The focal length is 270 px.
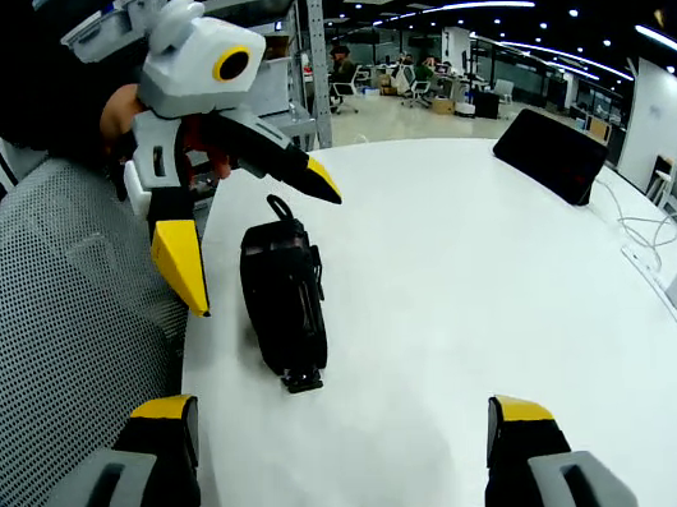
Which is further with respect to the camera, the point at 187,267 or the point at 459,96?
the point at 459,96

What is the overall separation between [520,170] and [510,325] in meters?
0.392

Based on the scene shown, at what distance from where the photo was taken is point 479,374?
0.535ft

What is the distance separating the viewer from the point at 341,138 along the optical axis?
276.6cm

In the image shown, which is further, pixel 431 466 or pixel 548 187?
pixel 548 187

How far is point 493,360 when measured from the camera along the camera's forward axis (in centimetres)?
17.0

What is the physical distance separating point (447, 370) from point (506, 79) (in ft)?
20.176

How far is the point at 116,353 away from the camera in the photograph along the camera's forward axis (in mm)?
151

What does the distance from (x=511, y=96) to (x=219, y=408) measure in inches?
234.55

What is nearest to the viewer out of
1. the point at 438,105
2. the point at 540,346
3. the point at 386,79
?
the point at 540,346

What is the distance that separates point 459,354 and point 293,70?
4.942ft

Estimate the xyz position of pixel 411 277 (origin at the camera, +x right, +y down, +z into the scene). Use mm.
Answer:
(67, 22, 241)

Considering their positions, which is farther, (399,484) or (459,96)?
(459,96)

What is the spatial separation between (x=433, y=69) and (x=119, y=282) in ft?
16.982

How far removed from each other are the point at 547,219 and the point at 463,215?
5.84 inches

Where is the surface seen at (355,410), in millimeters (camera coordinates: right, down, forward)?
(12, 101, 154)

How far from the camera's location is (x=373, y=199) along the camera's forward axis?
1.144 feet

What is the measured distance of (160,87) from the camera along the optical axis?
0.117m

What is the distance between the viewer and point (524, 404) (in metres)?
0.079

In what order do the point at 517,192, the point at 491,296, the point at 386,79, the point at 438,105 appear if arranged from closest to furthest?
the point at 491,296, the point at 517,192, the point at 438,105, the point at 386,79

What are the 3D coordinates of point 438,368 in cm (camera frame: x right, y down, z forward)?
(7.2, 8.1, 17.2)

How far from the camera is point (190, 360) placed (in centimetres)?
18.5

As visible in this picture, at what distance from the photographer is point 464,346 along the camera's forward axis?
7.20 inches
